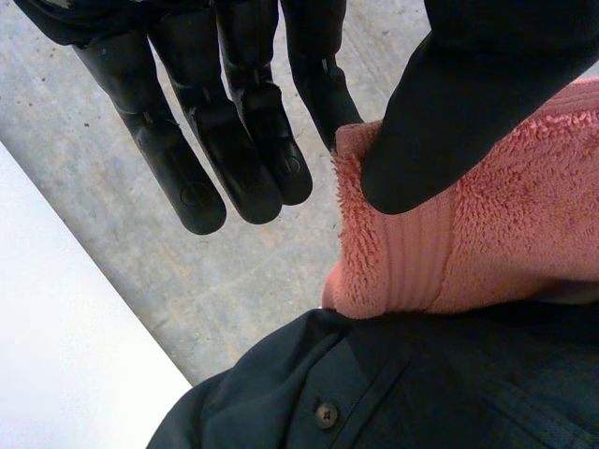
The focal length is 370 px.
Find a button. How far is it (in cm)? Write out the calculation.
Position in the image: (328, 413)
Edge pixels: (320, 427), (331, 405)
Apparent size = √((331 - 320)² + (427 - 405)²) = 25 px
Real size ≈ 1.4 cm
Depth = focal length × real size / apparent size = 370 × 1.4 / 25 = 20.7 cm
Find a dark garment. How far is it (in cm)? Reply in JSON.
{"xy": [502, 376], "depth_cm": 18.2}
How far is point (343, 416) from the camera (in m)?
0.207
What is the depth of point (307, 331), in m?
0.259
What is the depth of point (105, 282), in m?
0.594
